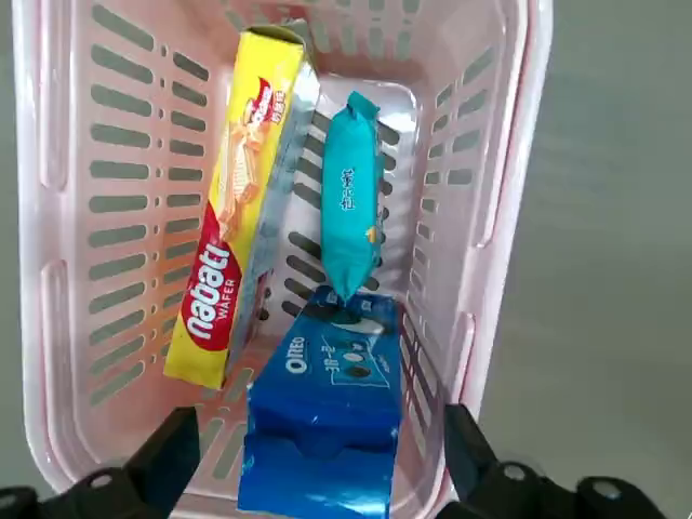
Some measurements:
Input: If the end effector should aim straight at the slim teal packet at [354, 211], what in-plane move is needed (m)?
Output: Right: 0.012 m / up: 0.073 m
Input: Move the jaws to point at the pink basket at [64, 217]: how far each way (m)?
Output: Left: 0.115 m / up: 0.070 m
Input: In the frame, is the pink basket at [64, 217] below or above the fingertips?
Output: Above
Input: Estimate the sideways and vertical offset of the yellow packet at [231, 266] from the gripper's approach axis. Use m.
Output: Left: 0.054 m / up: 0.043 m
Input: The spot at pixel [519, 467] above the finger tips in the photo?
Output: No
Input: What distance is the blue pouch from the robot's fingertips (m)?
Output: 0.010 m
